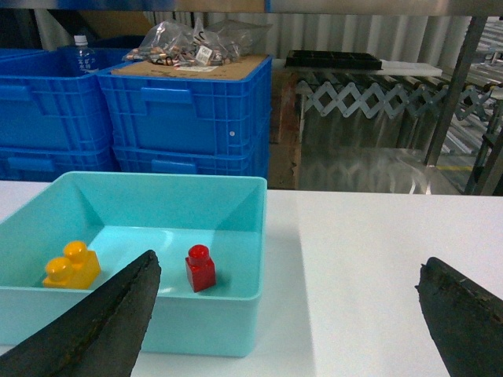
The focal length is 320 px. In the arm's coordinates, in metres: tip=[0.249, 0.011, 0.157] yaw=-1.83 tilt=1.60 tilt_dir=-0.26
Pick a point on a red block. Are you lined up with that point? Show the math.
Red block: at (200, 269)
Going straight down, the gripper lands: below the image
Offset right in the image ≈ -0.079 m
Offset up in the image ≈ 0.221 m
Image right, in the arm's axes = (cos(yaw), sin(yaw)) = (cos(-1.83), sin(-1.83)) = (-0.256, -0.967)
Image up, in the arm's axes = (-sin(yaw), cos(yaw)) = (0.967, -0.256)
Move = offset right × image right + offset up × image up = -0.079 × (-0.256, -0.967) + 0.221 × (0.967, -0.256) = (0.234, 0.020) m
Goal = tip + move = (0.249, 0.011) + (0.234, 0.020) = (0.483, 0.031) m
Length of the move = √(0.234² + 0.020²) = 0.235 m
Lined up (within 0.02 m)? 0.235 ≥ 0.02, so no
